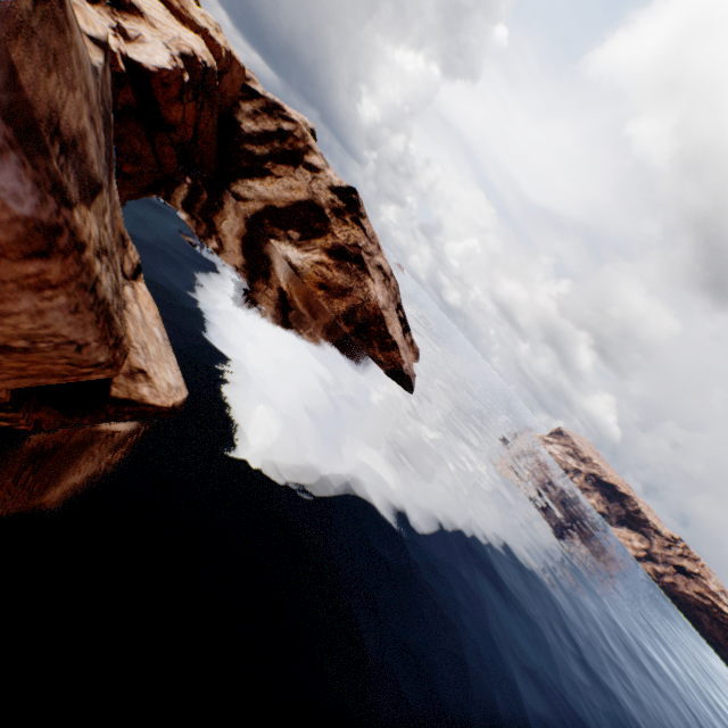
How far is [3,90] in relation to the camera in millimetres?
3467

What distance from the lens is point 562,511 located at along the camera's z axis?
65.4 m

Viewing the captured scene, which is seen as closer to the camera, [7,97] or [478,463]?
[7,97]

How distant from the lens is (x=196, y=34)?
30.0 metres

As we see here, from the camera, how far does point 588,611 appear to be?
111 feet

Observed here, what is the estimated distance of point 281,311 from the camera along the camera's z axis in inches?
1014

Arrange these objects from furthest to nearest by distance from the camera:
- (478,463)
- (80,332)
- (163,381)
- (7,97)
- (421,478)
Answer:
(478,463) → (421,478) → (163,381) → (80,332) → (7,97)

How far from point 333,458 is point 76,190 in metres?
14.8

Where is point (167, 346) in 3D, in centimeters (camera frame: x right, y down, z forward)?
(-590, -53, 1095)

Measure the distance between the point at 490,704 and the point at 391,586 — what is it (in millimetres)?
5854

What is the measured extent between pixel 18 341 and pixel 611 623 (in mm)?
51621

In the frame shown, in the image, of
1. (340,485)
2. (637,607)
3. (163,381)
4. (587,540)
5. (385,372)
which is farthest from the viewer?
(587,540)

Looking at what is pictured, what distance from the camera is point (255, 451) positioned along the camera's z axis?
44.7 feet

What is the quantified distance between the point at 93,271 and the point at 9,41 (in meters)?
2.38

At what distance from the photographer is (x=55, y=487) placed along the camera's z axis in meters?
7.94

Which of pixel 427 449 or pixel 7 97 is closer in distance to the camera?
pixel 7 97

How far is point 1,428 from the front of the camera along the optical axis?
792 centimetres

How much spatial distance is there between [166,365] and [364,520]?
420 inches

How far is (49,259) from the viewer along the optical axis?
423cm

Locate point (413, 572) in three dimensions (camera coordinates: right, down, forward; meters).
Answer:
(2.20, 9.29, 16.20)

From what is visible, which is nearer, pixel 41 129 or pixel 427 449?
pixel 41 129

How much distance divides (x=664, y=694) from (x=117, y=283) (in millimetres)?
54406

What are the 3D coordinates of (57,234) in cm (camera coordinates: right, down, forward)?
(-358, -151, 425)
